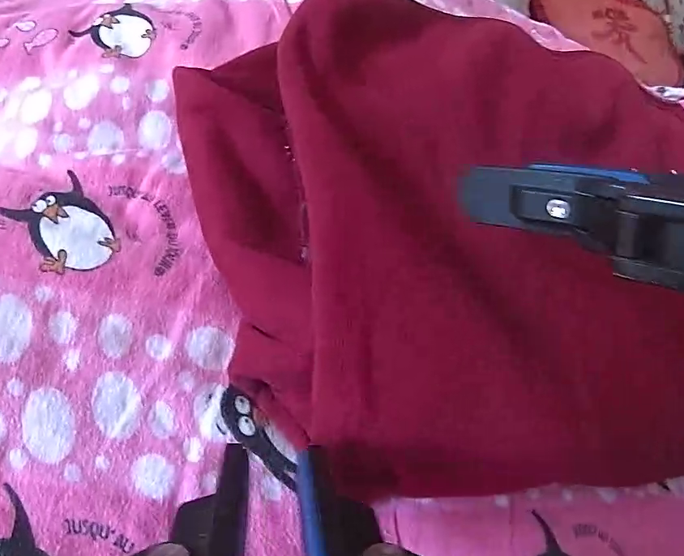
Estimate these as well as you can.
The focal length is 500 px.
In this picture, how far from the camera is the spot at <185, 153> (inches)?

7.7 in

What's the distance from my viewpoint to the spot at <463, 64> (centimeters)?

22.8 cm

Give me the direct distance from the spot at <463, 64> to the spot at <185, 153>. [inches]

5.5 in

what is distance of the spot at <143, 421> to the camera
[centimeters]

14.8 cm

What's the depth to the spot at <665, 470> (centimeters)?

18.7 cm

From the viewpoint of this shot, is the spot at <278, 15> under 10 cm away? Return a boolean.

False

